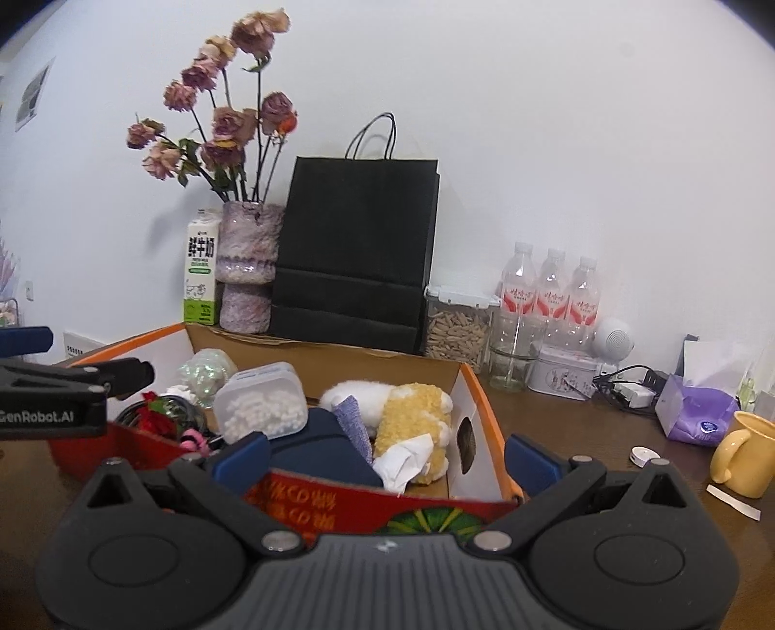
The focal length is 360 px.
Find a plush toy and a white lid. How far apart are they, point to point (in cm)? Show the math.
Plush toy: pixel (415, 410), depth: about 28.2 cm
White lid: pixel (445, 294), depth: about 54.2 cm
Offset in the image plane: about 14.8 cm
Depth offset = 54.2 - 28.2 = 26.0 cm
Total distance = sqrt(offset in the image plane^2 + depth offset^2) = sqrt(14.8^2 + 26.0^2) = 29.9 cm
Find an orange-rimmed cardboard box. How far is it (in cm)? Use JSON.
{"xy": [477, 491], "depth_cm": 20.6}
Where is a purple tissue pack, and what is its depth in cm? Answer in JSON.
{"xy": [692, 414], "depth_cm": 37.1}
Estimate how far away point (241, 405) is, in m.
0.243
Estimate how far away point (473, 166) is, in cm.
59.2
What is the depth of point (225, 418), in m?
0.240
